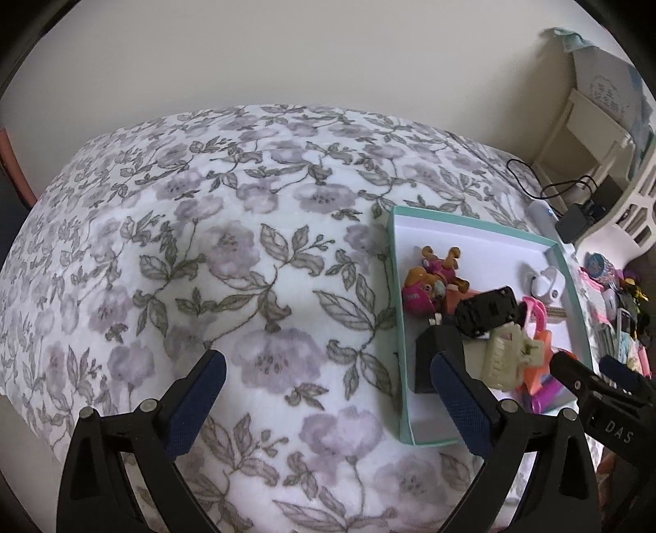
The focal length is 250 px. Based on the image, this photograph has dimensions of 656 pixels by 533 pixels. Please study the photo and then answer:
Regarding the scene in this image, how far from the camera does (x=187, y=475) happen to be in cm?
14.1

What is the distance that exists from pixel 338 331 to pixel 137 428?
182 mm

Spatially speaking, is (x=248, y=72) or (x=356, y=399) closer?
(x=356, y=399)

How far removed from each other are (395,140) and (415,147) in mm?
37

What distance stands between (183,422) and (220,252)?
0.685ft

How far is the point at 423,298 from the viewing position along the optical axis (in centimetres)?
19.9

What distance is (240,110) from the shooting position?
41.5 cm

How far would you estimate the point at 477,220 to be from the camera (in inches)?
10.35

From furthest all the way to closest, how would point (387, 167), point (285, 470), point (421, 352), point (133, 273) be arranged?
point (387, 167), point (133, 273), point (421, 352), point (285, 470)

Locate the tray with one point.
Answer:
[404, 328]

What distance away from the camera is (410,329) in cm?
22.0

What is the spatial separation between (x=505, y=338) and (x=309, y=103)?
0.537 m

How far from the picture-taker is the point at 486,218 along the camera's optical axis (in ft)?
1.010

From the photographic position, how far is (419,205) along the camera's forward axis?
0.304 metres

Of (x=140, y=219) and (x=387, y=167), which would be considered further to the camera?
(x=387, y=167)

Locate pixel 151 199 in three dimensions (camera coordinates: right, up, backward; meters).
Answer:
(-0.245, 0.116, -0.277)

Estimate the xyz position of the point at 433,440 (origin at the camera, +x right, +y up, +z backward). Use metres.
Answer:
(0.092, -0.137, -0.172)

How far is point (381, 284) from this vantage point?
244 millimetres
